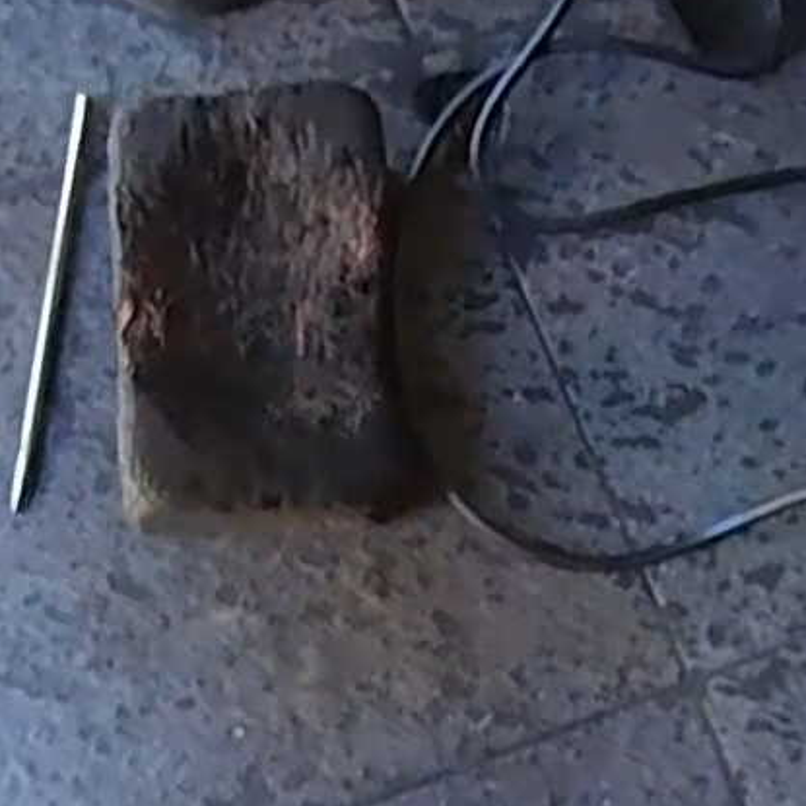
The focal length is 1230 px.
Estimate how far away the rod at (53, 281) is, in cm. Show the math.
Opposite edges: (88, 94), (18, 514)
Physical size ≈ 18.3 cm
Size in pixels = √((88 - 18)² + (514 - 94)²) = 426 px
Depth = focal length · physical size / size in pixels = 1230 · 18.3 / 426 = 52.8 cm
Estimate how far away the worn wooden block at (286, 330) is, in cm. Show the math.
Opposite edges: (267, 87), (267, 515)
Physical size ≈ 17.4 cm
Size in pixels = 515 - 87 = 428 px
Depth = focal length · physical size / size in pixels = 1230 · 17.4 / 428 = 50.0 cm
